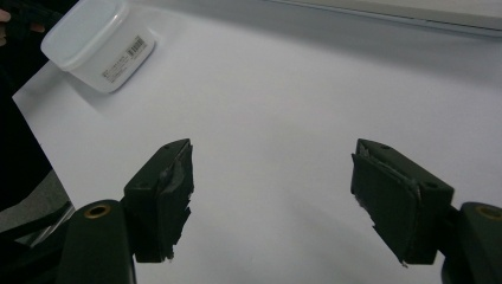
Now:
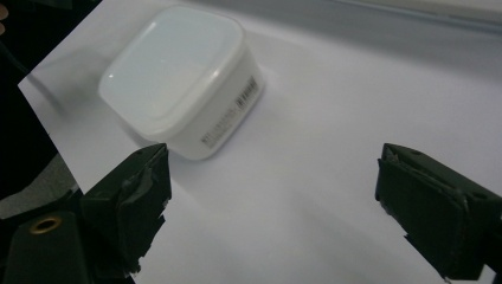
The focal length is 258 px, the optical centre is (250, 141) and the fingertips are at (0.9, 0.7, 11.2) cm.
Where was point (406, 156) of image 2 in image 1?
[376, 151]
